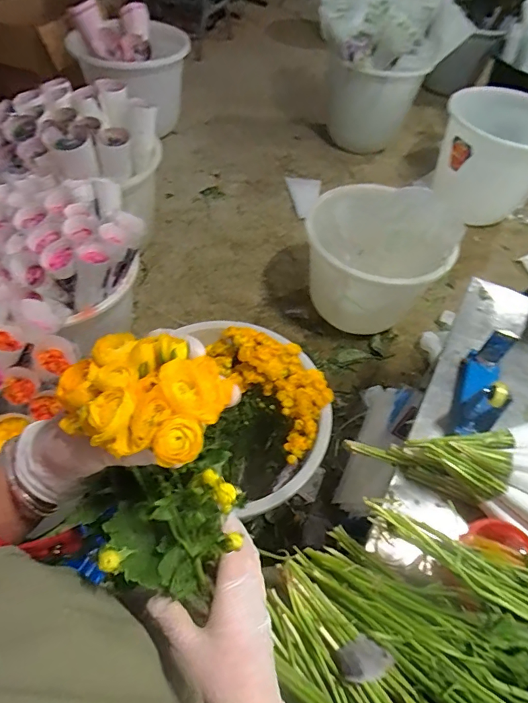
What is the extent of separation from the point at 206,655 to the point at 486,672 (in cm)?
36.6

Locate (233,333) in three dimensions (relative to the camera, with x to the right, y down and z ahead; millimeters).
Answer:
(-92, -54, 1292)

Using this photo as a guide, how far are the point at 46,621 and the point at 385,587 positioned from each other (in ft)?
1.581

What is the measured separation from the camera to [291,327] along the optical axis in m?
1.985

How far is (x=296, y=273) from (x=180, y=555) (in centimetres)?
181.4

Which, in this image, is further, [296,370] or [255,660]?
[296,370]

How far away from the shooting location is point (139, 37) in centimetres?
231.2

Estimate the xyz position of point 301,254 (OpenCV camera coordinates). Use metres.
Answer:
(0.181, -0.473, 2.092)

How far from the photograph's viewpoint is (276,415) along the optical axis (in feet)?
4.474

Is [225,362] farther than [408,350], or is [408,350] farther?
[408,350]

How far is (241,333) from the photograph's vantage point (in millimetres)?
1283

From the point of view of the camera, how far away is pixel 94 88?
1631 mm

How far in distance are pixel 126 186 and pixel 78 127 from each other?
29.0 cm

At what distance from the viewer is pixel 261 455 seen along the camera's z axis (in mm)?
1426

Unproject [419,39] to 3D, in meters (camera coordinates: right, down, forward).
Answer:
(0.837, -1.675, 2.317)

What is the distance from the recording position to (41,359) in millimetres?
1159

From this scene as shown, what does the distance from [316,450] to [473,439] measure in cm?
45.3

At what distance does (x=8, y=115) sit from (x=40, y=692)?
6.487 ft

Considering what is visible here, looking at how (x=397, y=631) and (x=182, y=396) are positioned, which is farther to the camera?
(x=397, y=631)

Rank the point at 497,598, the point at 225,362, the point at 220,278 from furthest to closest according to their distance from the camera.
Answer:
1. the point at 220,278
2. the point at 225,362
3. the point at 497,598

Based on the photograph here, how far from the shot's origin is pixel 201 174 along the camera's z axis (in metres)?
2.539

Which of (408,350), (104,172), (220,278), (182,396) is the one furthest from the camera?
(220,278)

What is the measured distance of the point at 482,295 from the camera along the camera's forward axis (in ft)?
3.300
